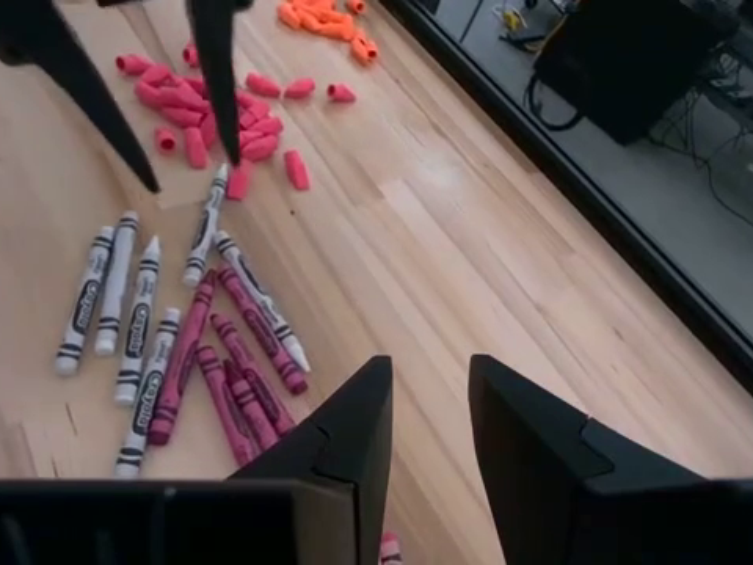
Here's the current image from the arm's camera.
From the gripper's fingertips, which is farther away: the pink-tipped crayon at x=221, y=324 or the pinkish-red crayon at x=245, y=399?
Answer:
pink-tipped crayon
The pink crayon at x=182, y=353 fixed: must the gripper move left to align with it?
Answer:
yes
